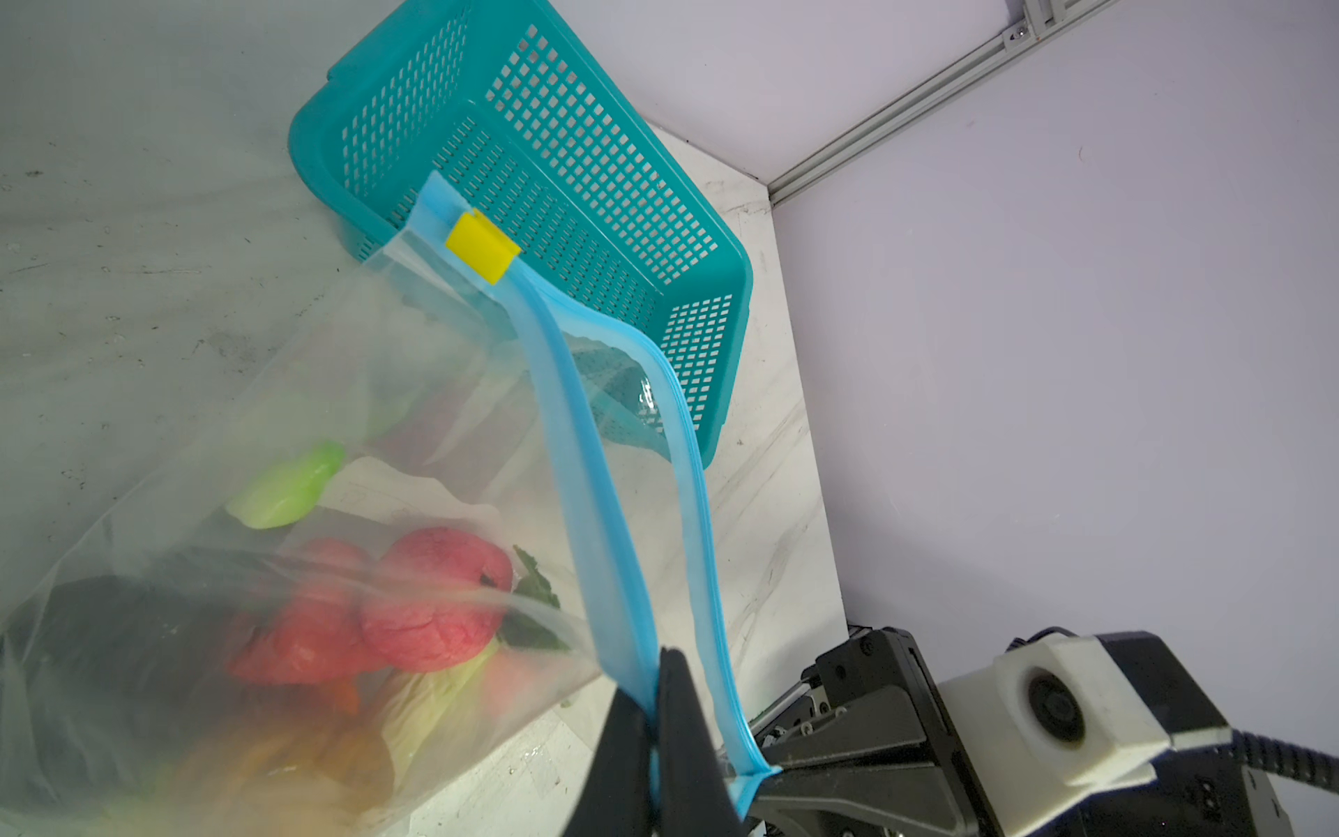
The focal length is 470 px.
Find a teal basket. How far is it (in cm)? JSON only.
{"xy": [471, 91], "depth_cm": 42.5}
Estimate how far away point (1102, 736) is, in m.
0.139
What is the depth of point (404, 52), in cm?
29.9
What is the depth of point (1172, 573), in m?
0.533
